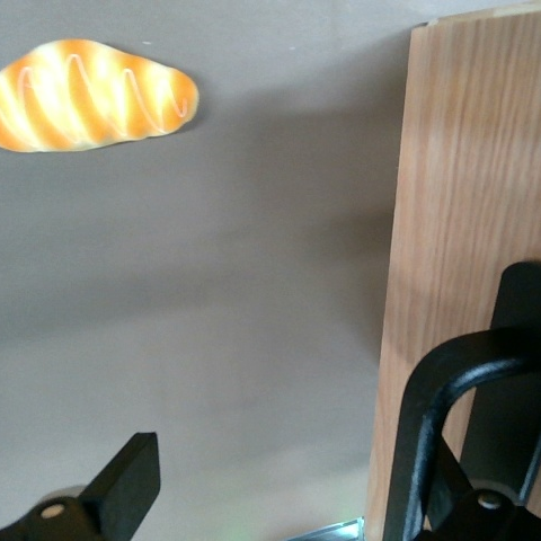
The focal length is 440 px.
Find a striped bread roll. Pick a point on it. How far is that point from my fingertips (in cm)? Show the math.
Where the fingertips would meet: pixel (284, 417), depth: about 16.3 cm
Striped bread roll: pixel (76, 97), depth: about 25.6 cm
Forward = object depth - fingertip depth = 25.6 - 16.3 = 9.3 cm
Right of the fingertips: about -13.0 cm
Down from the fingertips: about -15.8 cm
Total distance = sqrt(forward^2 + right^2 + down^2) = sqrt(9.3^2 + (-13.0)^2 + (-15.8)^2) = 22.5 cm
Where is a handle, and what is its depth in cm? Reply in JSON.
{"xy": [449, 395], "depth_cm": 12.5}
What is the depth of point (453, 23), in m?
0.17
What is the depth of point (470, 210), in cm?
16.6
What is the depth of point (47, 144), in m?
0.27
